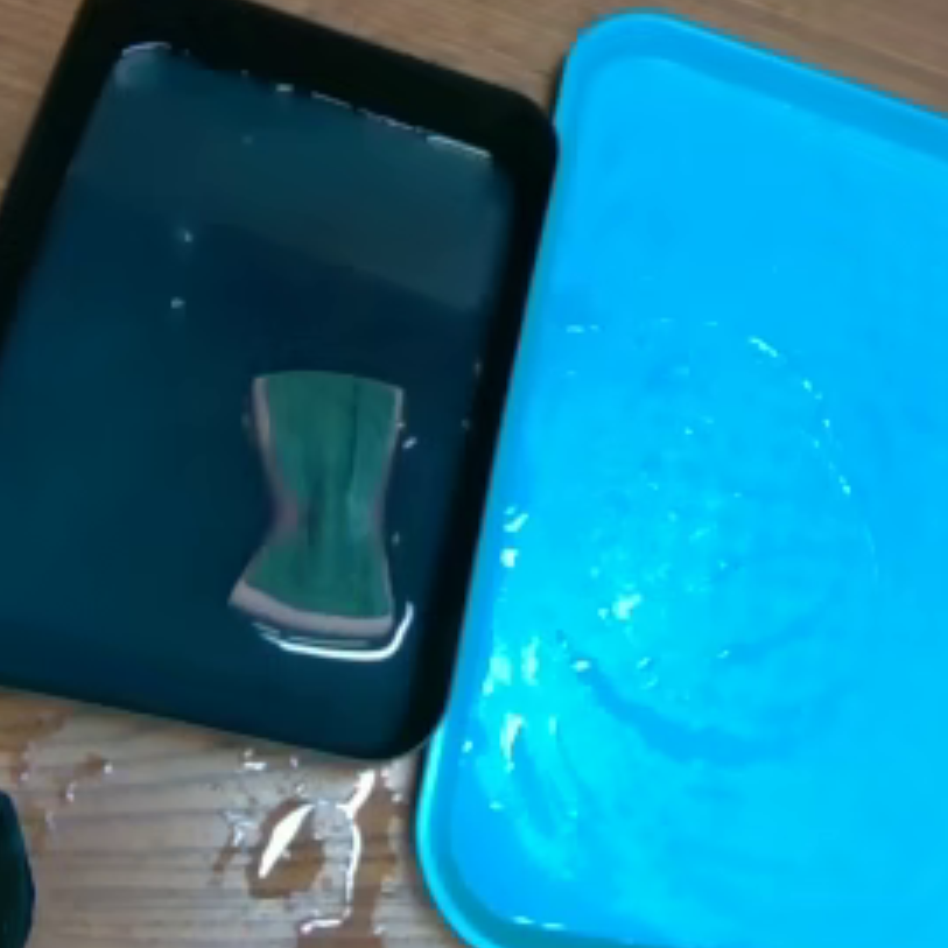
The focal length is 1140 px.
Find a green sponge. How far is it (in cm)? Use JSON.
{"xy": [316, 575], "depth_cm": 39.0}
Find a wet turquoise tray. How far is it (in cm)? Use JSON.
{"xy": [781, 781], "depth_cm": 44.2}
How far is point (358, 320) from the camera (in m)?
0.44
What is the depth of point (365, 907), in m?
0.38
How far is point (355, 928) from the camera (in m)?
0.38
